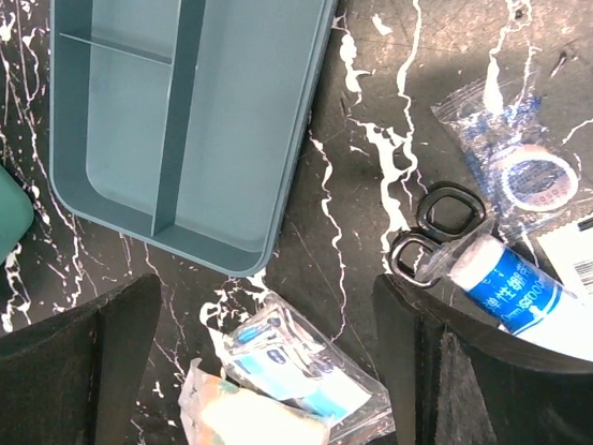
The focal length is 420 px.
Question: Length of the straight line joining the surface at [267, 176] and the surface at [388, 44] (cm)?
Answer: Looks like 9.7 cm.

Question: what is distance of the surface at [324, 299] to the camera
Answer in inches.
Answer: Depth: 10.7 in.

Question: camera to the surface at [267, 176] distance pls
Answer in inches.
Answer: Depth: 10.0 in.

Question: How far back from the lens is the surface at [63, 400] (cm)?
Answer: The camera is 7.9 cm from the surface at [63, 400].

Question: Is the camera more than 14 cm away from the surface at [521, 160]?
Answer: yes

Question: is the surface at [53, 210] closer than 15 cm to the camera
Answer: no

